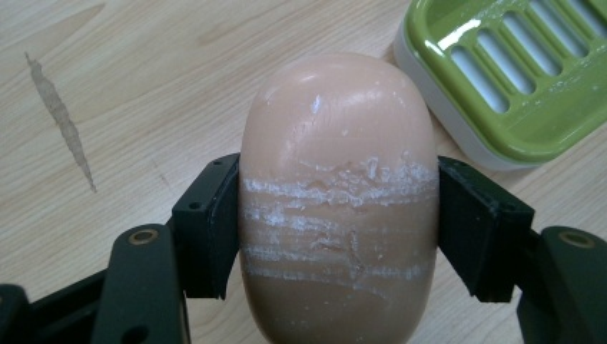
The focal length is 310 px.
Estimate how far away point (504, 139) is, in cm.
13.4
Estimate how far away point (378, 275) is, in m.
0.073
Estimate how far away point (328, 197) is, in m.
0.072
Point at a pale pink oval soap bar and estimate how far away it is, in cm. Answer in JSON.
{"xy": [338, 220], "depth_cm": 7.2}
